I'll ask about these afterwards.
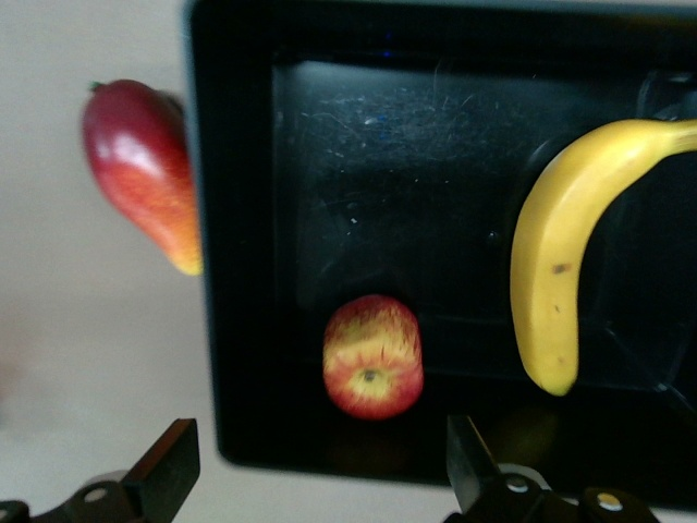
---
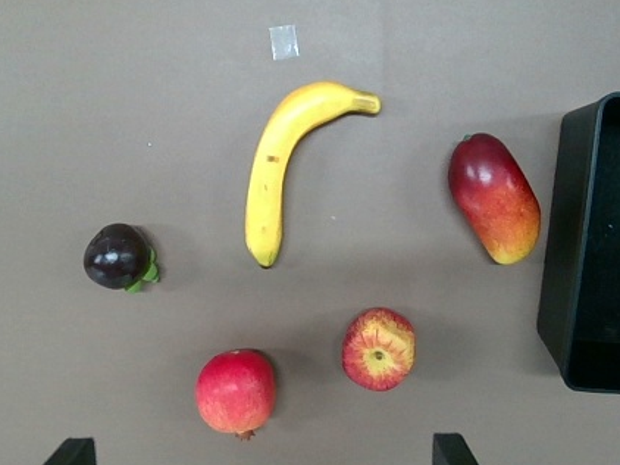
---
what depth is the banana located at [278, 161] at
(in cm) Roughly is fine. 51 centimeters
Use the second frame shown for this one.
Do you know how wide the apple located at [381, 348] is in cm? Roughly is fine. 6 centimeters
